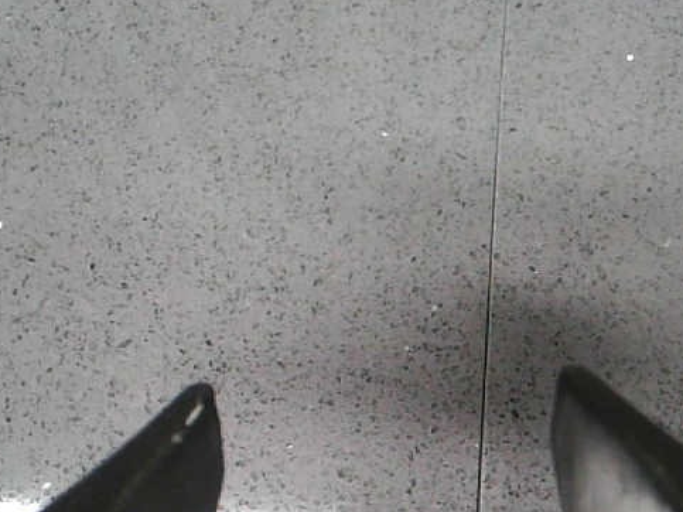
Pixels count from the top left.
please estimate depth for pixel (680, 355)
Roughly is fine. Say it as you would aloud. twelve inches
depth of pixel (494, 72)
Roughly is fine. Say it as you would aloud. thirteen inches
If you stretched a string from pixel (680, 355) straight to pixel (494, 72), how long would it be? Roughly is fine. Say it as you would aloud. six inches
